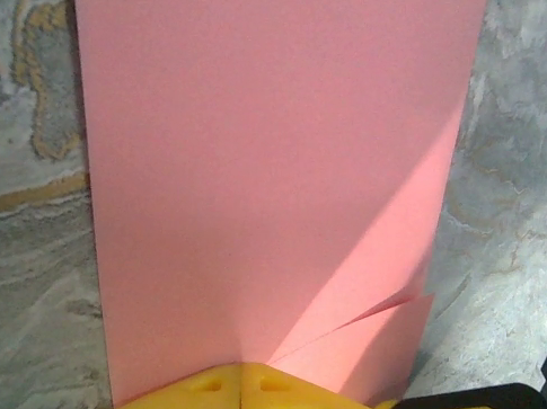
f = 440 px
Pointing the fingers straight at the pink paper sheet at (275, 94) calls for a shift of 1 centimetre right and 6 centimetres up.
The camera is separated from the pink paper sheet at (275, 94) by 8 centimetres.
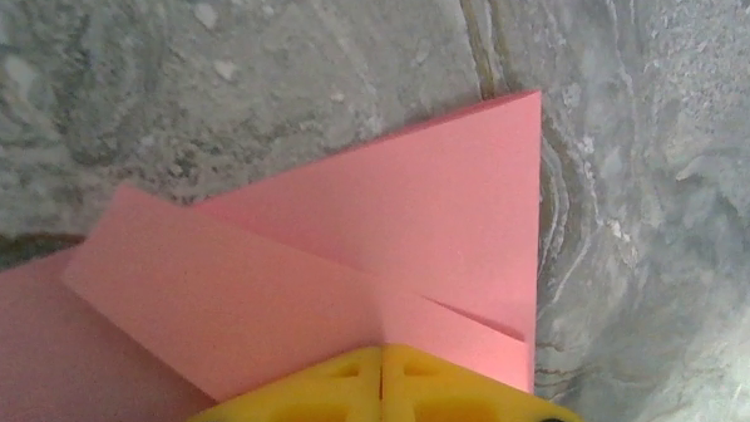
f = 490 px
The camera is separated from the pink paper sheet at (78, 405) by 6 centimetres.
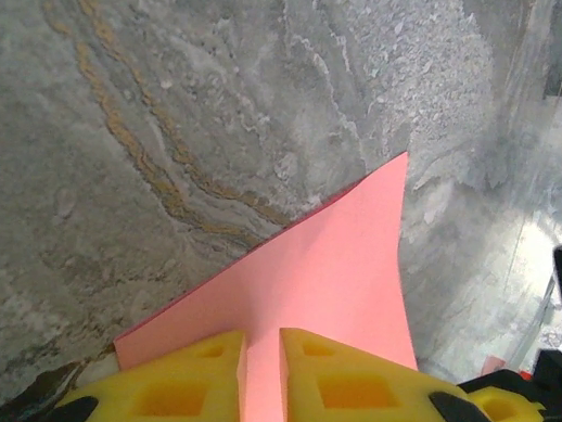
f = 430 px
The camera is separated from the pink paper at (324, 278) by 11 centimetres.
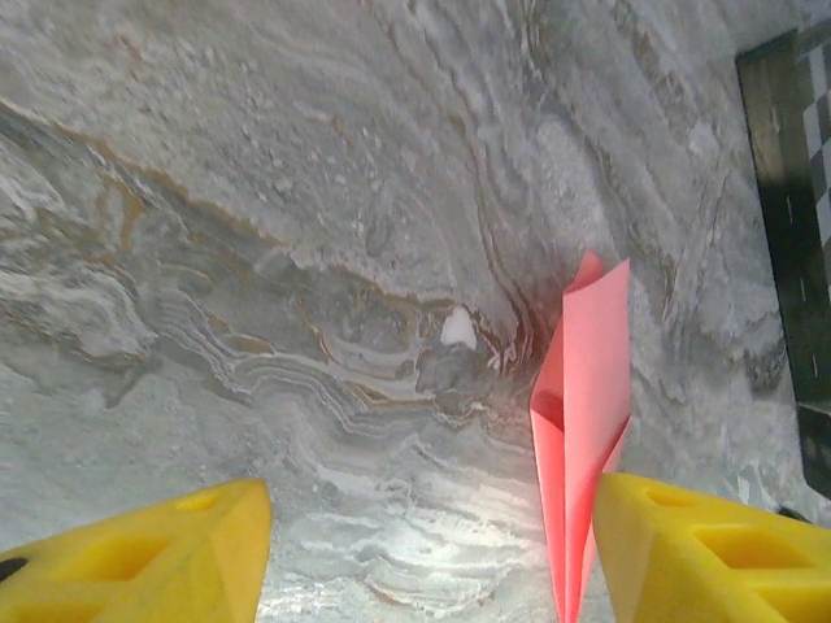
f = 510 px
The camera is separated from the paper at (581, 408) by 26 centimetres.
